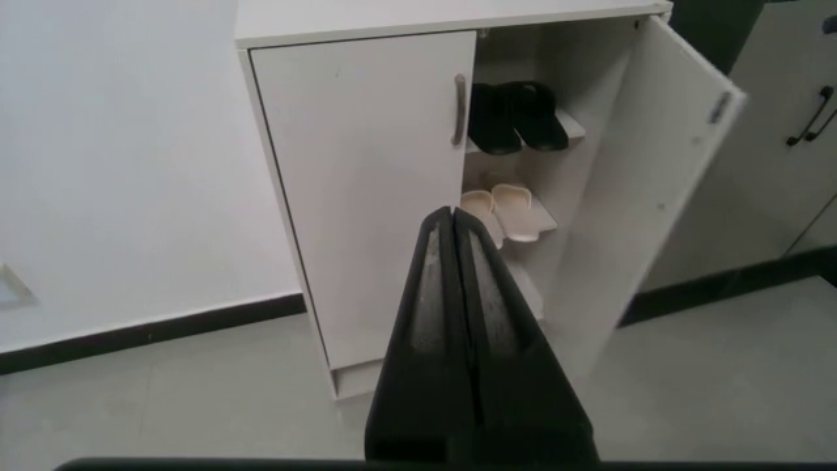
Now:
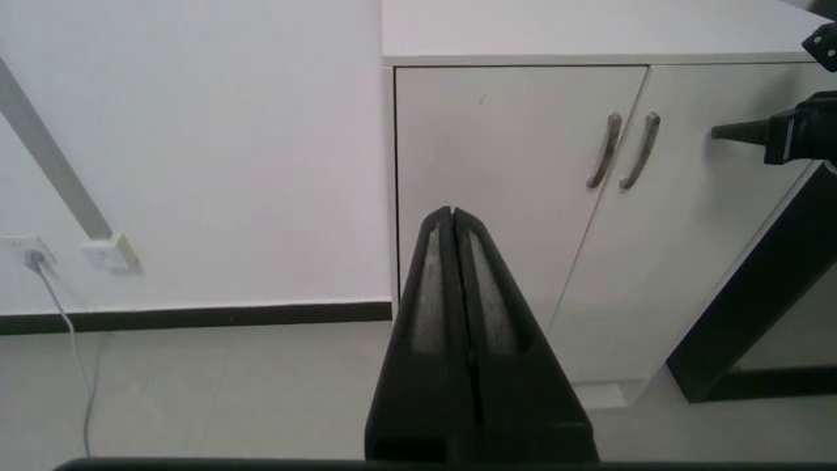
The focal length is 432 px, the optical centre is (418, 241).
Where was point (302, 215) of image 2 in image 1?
[205, 217]
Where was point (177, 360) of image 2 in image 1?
[93, 389]
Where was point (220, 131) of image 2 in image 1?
[100, 140]
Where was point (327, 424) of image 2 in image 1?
[263, 420]
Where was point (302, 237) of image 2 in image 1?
[209, 240]
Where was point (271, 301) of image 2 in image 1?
[188, 311]
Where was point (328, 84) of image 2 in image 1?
[207, 81]
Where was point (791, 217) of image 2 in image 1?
hidden
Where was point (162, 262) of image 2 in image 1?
[59, 287]
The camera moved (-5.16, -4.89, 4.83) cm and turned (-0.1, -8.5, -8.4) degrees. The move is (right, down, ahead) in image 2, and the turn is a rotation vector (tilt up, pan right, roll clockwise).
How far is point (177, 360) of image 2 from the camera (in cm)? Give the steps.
Same point in image 1: (93, 389)
Lens distortion: small
With the camera's turn undone = (93, 389) rotated by (0.1, 8.5, 8.4) degrees = (168, 334)
Shift in y = 334 - 360 = -26 px
Pixels from centre = 334 - 241 = 93 px
Depth = (focal length × move down - pixels from centre × move ahead) / shift = (432 × (-4.89) - 93 × 4.83) / (-26) = (-2112.48 - 449.19) / (-26) = -2561.67 / (-26) = 98.5 cm
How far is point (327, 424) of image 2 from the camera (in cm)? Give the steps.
Same point in image 1: (263, 420)
Lens distortion: small
With the camera's turn undone = (263, 420) rotated by (0.1, 8.5, 8.4) degrees = (309, 392)
Shift in y = 392 - 424 = -32 px
Pixels from centre = 392 - 241 = 151 px
Depth = (focal length × move down - pixels from centre × move ahead) / shift = (432 × (-4.89) - 151 × 4.83) / (-32) = (-2112.48 - 729.33) / (-32) = -2841.81 / (-32) = 88.8 cm
